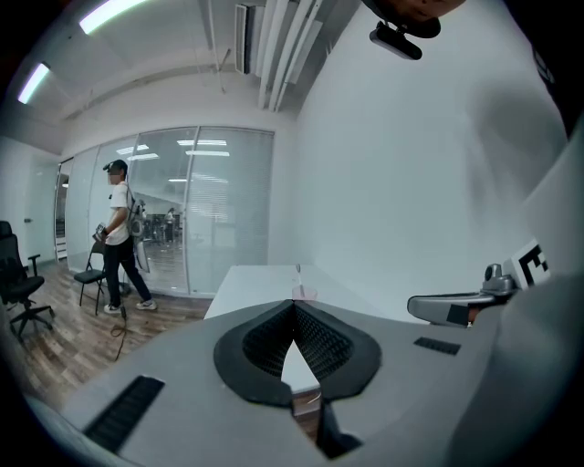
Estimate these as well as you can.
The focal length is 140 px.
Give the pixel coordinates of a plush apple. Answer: This photo doesn't show any plush apple.
Estimate how far from the lens the cup is. [cm] Answer: Along the camera's viewing axis, the cup is 41.8 cm out.
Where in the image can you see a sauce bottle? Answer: I can't tell, because I don't see any sauce bottle.
